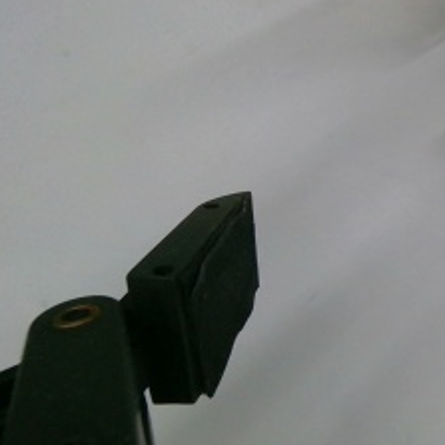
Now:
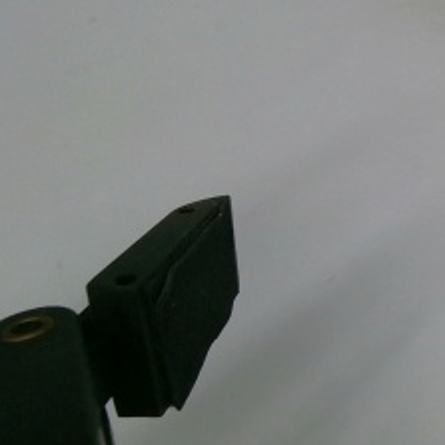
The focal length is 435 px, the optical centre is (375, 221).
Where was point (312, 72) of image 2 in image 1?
[293, 87]
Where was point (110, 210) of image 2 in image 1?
[101, 240]
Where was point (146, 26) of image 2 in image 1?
[128, 54]
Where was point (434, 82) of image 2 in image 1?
[415, 87]
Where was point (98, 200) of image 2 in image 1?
[89, 231]
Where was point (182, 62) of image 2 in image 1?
[164, 87]
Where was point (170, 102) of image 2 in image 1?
[154, 128]
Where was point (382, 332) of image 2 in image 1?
[370, 342]
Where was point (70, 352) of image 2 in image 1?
on the gripper
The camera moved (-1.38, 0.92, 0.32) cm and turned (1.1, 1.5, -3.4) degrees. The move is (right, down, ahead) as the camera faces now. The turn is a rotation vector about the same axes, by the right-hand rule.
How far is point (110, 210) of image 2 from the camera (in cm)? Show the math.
Same point in image 1: (101, 240)
Lens distortion: small
With the camera's turn undone = (101, 240) rotated by (-1.1, -1.5, 3.4) degrees = (84, 232)
Parallax in x = 84 - 110 = -26 px
Pixels from centre = 84 - 375 = -291 px
Depth = (focal length * move right - pixels from centre * move ahead) / parallax = (435 * (-1.38) - (-291) * 0.32) / (-26) = (-600.3 - (-93.12)) / (-26) = -507.18 / (-26) = 19.5 cm
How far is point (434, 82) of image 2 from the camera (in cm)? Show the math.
Same point in image 1: (415, 87)
Lens distortion: small
With the camera's turn undone = (415, 87) rotated by (-1.1, -1.5, 3.4) degrees = (411, 99)
Parallax in x = 411 - 434 = -23 px
Pixels from centre = 411 - 375 = 36 px
Depth = (focal length * move right - pixels from centre * move ahead) / parallax = (435 * (-1.38) - 36 * 0.32) / (-23) = (-600.3 - 11.52) / (-23) = -611.82 / (-23) = 26.6 cm
